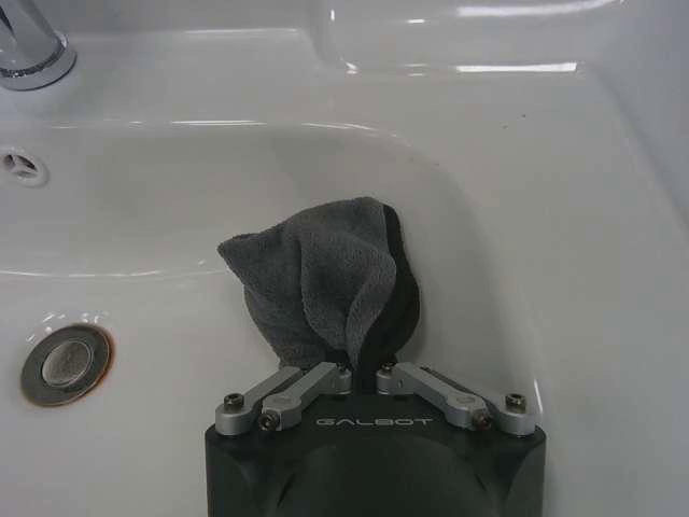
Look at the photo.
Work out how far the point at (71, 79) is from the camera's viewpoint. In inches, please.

~9.7 inches.

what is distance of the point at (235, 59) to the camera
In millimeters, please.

~254 millimeters.

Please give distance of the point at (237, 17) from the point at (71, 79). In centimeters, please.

~10.7 centimeters.

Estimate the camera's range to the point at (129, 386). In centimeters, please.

~27.4 centimeters.

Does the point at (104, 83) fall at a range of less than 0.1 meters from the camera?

No.

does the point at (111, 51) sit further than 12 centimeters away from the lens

Yes.

